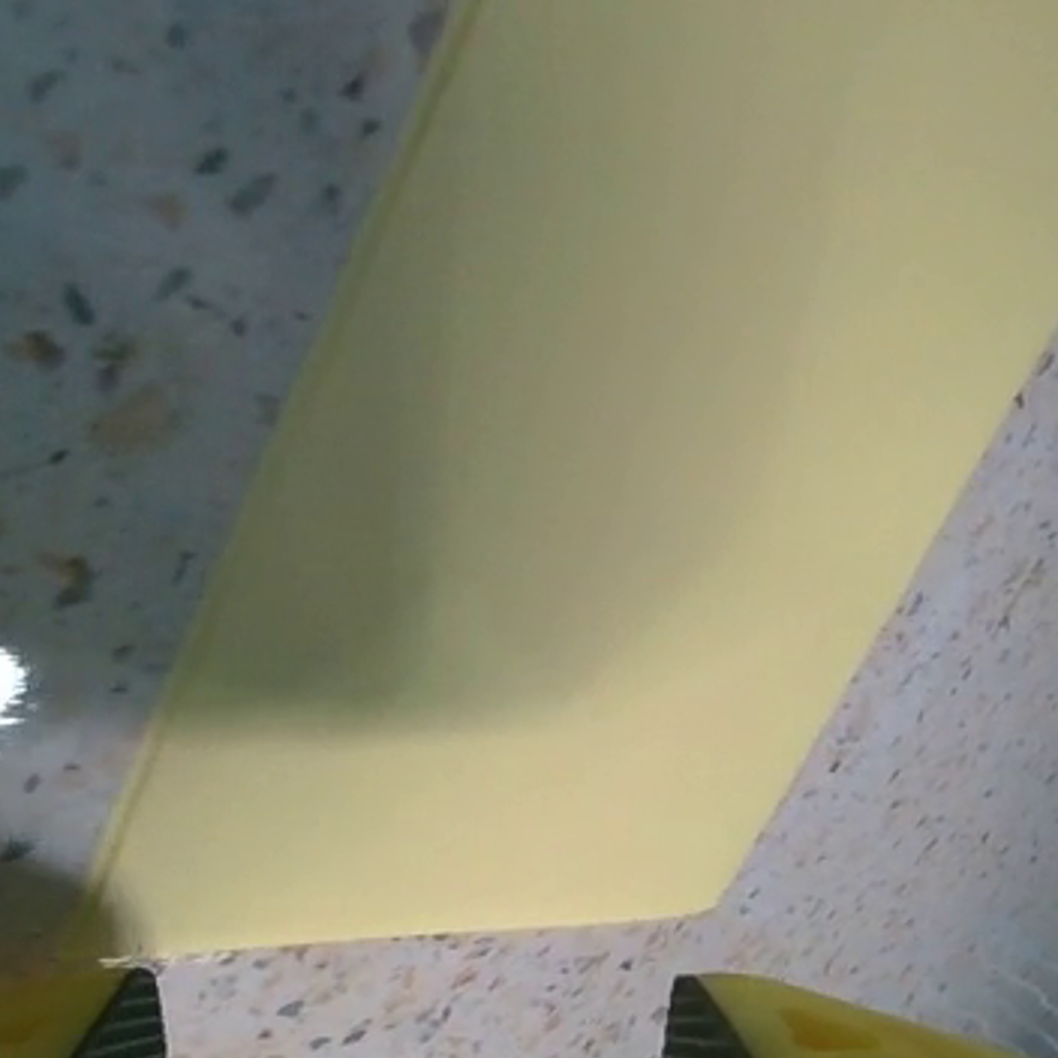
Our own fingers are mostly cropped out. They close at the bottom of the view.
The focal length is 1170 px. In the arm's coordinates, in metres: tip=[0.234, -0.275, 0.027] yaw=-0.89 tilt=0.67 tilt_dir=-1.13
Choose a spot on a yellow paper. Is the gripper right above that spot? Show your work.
Yellow paper: at (773, 157)
Where the gripper would land: (294, 892)
Gap right in the image ≈ 0.048 m
Gap up in the image ≈ 0.056 m
Image right, in the arm's axes = (cos(yaw), sin(yaw)) = (cos(-0.89), sin(-0.89)) = (0.629, -0.777)
Image up, in the arm's axes = (-sin(yaw), cos(yaw)) = (0.777, 0.629)
Move = gap right × image right + gap up × image up = 0.048 × (0.629, -0.777) + 0.056 × (0.777, 0.629) = (0.074, -0.002) m
New position = tip + move = (0.234, -0.275) + (0.074, -0.002) = (0.308, -0.277) m
Length of the move = √(0.074² + (-0.002)²) = 0.074 m
Lined up (within 0.02 m)? 0.074 ≥ 0.02, so no
